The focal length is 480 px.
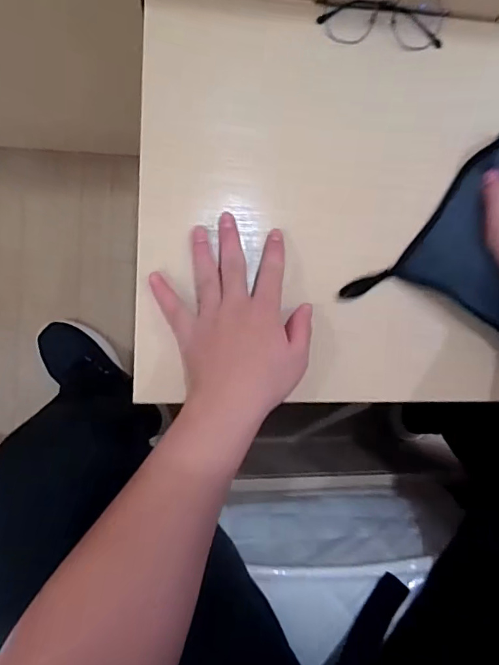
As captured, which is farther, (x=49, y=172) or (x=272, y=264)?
(x=49, y=172)

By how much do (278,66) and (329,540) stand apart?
516 mm

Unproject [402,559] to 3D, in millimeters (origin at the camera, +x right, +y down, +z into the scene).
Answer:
(160, 236, 501)

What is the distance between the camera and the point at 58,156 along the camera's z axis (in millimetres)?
904

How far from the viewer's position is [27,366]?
0.939 m

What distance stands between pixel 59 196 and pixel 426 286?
73.3cm

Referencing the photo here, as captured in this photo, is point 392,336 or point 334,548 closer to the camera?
point 392,336

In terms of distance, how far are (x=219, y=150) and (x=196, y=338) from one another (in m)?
0.218

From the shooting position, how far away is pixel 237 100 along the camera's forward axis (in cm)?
49.3

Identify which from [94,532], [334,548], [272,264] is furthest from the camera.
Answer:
[334,548]

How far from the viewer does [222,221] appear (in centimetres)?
44.1

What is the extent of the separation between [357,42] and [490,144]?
6.62 inches

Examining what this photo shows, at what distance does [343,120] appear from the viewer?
0.500m

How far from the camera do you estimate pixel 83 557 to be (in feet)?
1.085

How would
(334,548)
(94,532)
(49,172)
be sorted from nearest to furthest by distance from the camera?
(94,532), (334,548), (49,172)

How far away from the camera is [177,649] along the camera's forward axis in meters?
0.337

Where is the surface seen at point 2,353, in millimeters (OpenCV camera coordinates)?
(-461, 39, 914)

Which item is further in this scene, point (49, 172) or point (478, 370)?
point (49, 172)

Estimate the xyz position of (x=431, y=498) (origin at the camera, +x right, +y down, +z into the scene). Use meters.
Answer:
(0.247, 0.225, 0.651)

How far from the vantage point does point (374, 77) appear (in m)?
0.481

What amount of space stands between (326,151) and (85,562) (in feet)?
1.435

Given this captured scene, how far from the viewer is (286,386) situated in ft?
1.295

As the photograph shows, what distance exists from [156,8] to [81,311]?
61.1 centimetres
